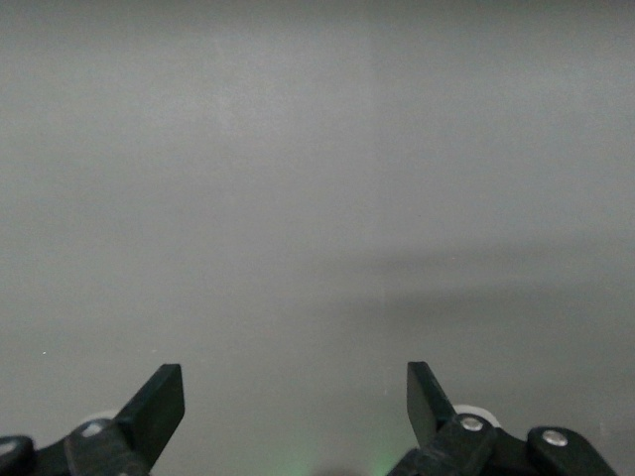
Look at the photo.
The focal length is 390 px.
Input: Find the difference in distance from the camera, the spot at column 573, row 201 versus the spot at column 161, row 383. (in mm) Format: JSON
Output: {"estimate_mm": 430}
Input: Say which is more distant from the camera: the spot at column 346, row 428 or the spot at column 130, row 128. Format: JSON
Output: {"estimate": "spot at column 346, row 428"}
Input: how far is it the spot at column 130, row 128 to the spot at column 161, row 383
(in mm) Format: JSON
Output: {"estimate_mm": 528}
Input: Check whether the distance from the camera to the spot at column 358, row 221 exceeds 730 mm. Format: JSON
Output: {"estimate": false}
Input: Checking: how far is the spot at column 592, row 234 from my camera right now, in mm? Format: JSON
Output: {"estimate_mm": 571}
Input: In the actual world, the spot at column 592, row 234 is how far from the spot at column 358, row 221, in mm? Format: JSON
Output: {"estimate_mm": 351}
